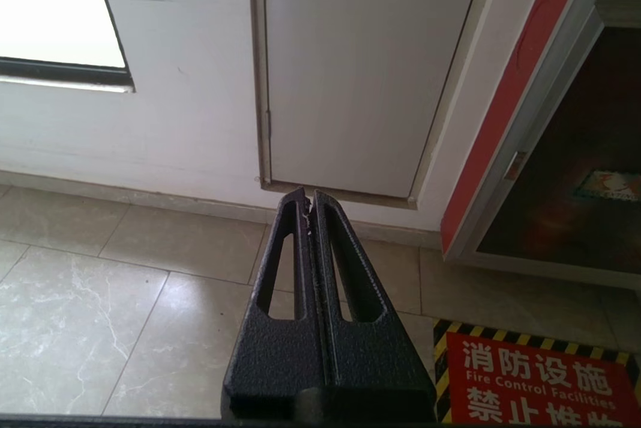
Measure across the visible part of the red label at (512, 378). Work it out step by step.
Actual size ≈ 52.0 cm
Endpoints: (449, 377), (629, 381)
Size in pixels = √((629 - 449)² + (381 - 377)²) = 180 px
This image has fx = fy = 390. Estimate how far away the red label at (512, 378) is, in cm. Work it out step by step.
Distance = focal length × actual size / size in pixels = 390 × 52.0 / 180 = 112.7 cm
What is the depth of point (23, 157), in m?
1.571
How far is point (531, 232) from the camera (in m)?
1.094
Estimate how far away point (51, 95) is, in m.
1.321
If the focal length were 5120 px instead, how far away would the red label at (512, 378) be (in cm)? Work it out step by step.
Distance = focal length × actual size / size in pixels = 5120 × 52.0 / 180 = 1479.1 cm
